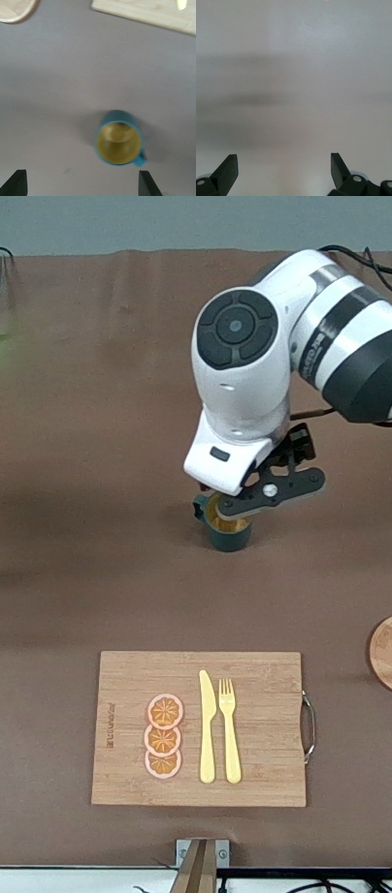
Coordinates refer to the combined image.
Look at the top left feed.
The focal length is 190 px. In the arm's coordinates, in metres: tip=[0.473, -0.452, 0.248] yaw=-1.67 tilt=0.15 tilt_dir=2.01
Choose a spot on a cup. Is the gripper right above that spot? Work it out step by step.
Cup: pixel (119, 143)
Going straight down, the gripper lands at: (104, 120)
Error right in the picture ~ 0.031 m
Error up in the picture ~ -0.052 m
Picture right, in the arm's axes = (cos(yaw), sin(yaw)) = (cos(-1.67), sin(-1.67)) = (-0.099, -0.995)
Picture up, in the arm's axes = (-sin(yaw), cos(yaw)) = (0.995, -0.099)
Move = error right * picture right + error up * picture up = 0.031 * (-0.099, -0.995) + (-0.052) * (0.995, -0.099) = (-0.055, -0.026) m
Target = tip + move = (0.473, -0.452) + (-0.055, -0.026) = (0.418, -0.478) m
Length of the move = sqrt((-0.055)**2 + (-0.026)**2) = 0.061 m
Lined up (within 0.02 m)? 0.061 >= 0.02, so no
